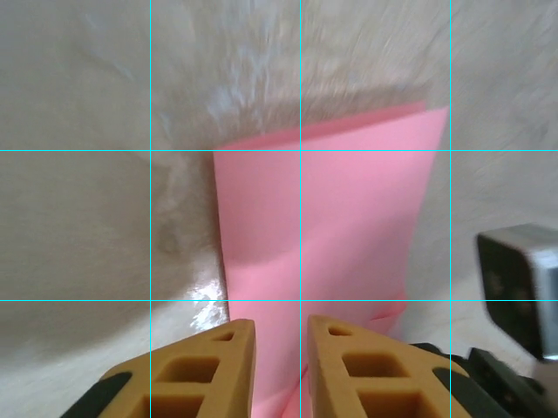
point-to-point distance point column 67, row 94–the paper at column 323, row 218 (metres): 0.09
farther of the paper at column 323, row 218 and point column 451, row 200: point column 451, row 200
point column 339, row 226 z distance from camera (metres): 0.13
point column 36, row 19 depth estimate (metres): 0.06
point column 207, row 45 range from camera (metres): 0.08
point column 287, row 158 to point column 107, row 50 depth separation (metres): 0.04
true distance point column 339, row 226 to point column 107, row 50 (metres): 0.10
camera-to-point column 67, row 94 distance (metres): 0.07
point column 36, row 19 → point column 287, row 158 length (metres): 0.07
